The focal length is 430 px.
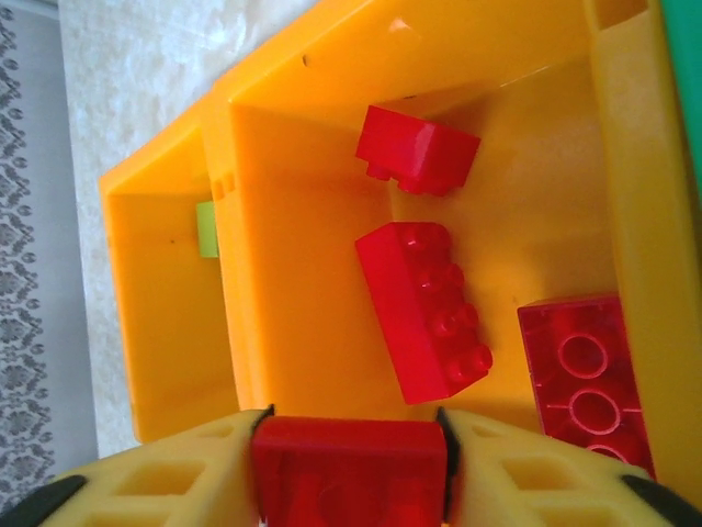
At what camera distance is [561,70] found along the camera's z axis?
0.140 meters

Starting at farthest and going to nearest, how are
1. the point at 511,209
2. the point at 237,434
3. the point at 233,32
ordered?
the point at 233,32 → the point at 511,209 → the point at 237,434

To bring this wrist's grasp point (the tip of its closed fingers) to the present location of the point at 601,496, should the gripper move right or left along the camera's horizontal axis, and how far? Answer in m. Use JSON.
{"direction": "right", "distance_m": 0.034}

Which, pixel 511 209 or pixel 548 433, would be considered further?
pixel 511 209

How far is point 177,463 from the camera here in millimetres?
69

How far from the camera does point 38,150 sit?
53.8 centimetres

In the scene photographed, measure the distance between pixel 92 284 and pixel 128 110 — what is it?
0.222 metres

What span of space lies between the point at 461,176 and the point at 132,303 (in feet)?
0.579

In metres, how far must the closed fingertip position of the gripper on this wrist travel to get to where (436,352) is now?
0.061

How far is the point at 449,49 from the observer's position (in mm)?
123

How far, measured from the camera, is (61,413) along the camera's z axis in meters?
0.567

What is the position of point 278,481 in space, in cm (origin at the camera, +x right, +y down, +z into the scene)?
(-1.3, 3.9, 7.9)

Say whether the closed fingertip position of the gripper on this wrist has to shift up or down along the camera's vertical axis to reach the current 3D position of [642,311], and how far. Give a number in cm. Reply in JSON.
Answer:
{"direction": "up", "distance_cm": 2.9}

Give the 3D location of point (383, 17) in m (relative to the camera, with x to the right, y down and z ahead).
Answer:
(0.008, -0.060, 0.103)

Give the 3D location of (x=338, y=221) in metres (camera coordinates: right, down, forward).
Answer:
(-0.005, -0.018, 0.165)

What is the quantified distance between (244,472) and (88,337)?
0.552 meters

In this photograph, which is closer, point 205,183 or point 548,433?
point 548,433

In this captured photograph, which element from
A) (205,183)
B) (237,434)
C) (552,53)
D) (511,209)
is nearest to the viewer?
(237,434)

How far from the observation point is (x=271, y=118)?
0.476ft

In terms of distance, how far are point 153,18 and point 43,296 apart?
393mm

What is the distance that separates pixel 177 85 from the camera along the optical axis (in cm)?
32.4

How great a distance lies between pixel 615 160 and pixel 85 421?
0.696m

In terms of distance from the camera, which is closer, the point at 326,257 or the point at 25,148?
the point at 326,257

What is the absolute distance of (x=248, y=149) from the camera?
0.462 ft

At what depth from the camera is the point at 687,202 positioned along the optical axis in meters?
0.062

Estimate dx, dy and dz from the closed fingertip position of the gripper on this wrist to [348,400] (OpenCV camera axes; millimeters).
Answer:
(-2, 13, 65)

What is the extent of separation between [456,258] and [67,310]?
1.896ft
